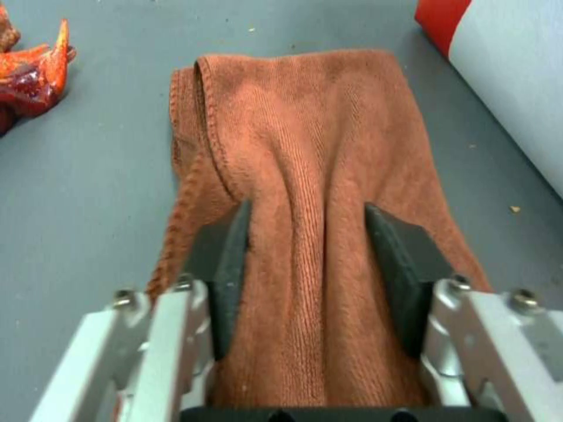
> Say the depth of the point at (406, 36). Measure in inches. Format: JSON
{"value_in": 10.0}
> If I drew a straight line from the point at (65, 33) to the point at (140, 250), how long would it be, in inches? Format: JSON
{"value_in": 6.6}
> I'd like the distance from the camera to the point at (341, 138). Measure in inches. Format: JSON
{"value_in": 5.6}
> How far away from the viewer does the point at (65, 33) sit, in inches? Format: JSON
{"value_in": 8.5}
